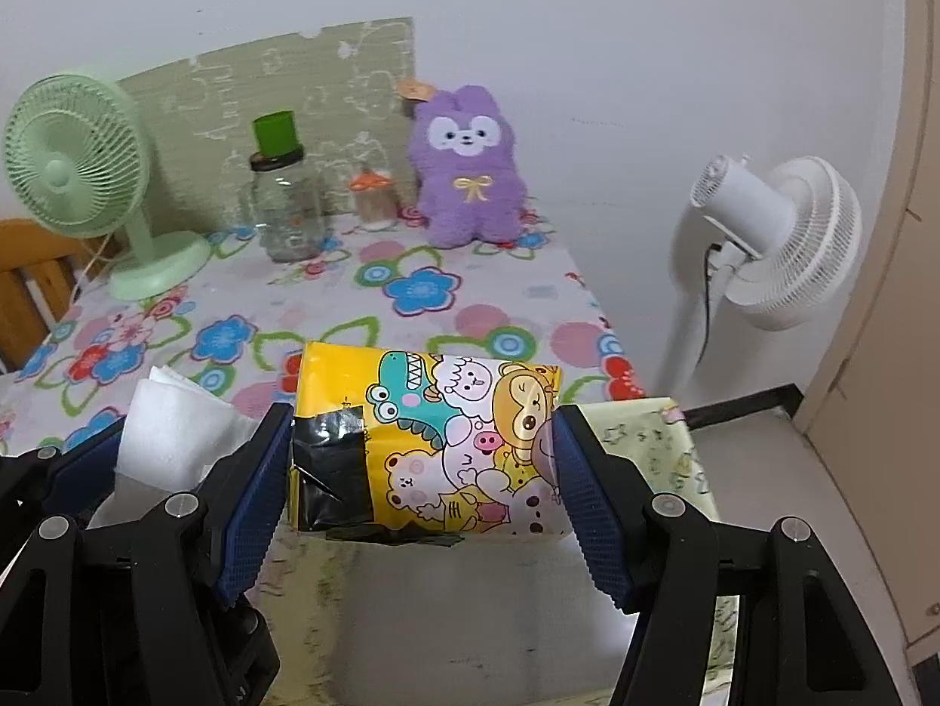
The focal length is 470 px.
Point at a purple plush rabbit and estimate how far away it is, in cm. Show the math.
Location: (459, 149)
Edge pixels: (414, 166), (512, 155)
Span in the image = √((512 − 414)² + (166 − 155)²) = 99 px
True span ≈ 12.6 cm
Distance = focal length × true span / span in the image = 470 × 12.6 / 99 = 59.8 cm
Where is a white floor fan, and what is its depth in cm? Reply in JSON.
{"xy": [791, 224], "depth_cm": 51.1}
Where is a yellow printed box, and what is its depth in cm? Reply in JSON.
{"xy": [410, 445], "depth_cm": 10.8}
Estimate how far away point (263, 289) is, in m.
0.534
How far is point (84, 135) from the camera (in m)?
0.387
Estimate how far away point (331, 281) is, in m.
0.533
